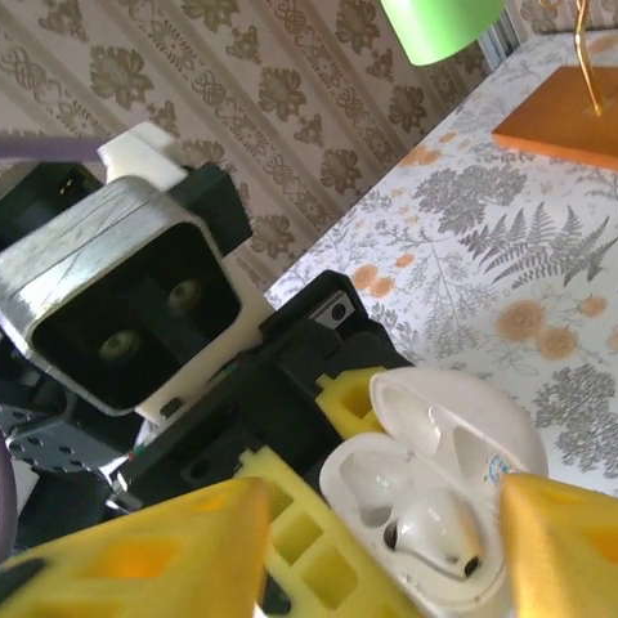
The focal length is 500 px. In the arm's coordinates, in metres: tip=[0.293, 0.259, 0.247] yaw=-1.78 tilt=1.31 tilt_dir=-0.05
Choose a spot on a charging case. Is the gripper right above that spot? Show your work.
Charging case: at (460, 434)
Going straight down, the gripper lands at: (414, 521)
Error right in the picture ≈ 0.015 m
Error up in the picture ≈ 0.011 m
Picture right, in the arm's axes = (cos(yaw), sin(yaw)) = (cos(-1.78), sin(-1.78)) = (-0.208, -0.978)
Picture up, in the arm's axes = (-sin(yaw), cos(yaw)) = (0.978, -0.208)
Move = error right × picture right + error up × picture up = 0.015 × (-0.208, -0.978) + 0.011 × (0.978, -0.208) = (0.008, -0.017) m
Target = tip + move = (0.293, 0.259) + (0.008, -0.017) = (0.301, 0.242) m
Distance to move = √(0.008² + (-0.017)²) = 0.019 m
Lined up (within 0.02 m)? 0.019 < 0.02, so yes
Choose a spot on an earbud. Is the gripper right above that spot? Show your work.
Earbud: at (437, 531)
Going straight down, the gripper lands at: (414, 521)
Error right in the picture ≈ 0.005 m
Error up in the picture ≈ -0.003 m
Picture right, in the arm's axes = (cos(yaw), sin(yaw)) = (cos(-1.78), sin(-1.78)) = (-0.208, -0.978)
Picture up, in the arm's axes = (-sin(yaw), cos(yaw)) = (0.978, -0.208)
Move = error right × picture right + error up × picture up = 0.005 × (-0.208, -0.978) + (-0.003) × (0.978, -0.208) = (-0.004, -0.004) m
Target = tip + move = (0.293, 0.259) + (-0.004, -0.004) = (0.289, 0.255) m
Distance to move = √((-0.004)² + (-0.004)²) = 0.006 m
Lined up (within 0.02 m)? 0.006 < 0.02, so yes
